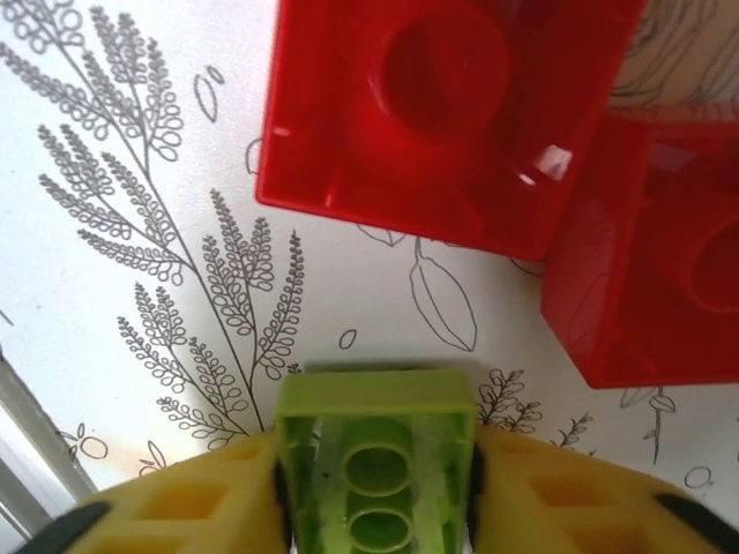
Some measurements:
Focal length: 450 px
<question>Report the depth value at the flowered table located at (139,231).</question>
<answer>71 mm.</answer>
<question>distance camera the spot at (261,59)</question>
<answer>60 mm.</answer>
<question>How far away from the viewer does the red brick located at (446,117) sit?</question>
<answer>45 mm.</answer>
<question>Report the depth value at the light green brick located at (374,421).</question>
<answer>78 mm.</answer>
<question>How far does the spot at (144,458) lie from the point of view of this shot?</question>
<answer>93 mm.</answer>
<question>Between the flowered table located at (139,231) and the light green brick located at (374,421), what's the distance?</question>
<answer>50 mm.</answer>
